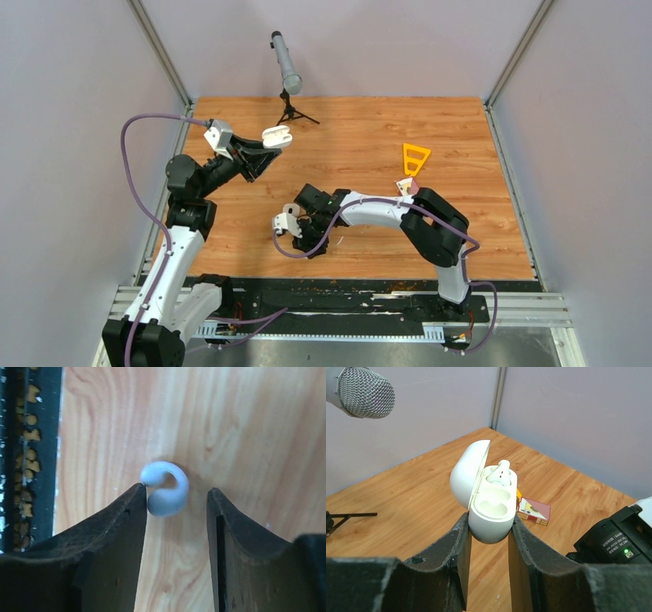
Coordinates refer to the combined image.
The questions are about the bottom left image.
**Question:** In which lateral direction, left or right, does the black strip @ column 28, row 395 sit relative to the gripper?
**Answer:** left

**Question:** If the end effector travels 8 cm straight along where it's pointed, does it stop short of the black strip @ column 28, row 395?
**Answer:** nope

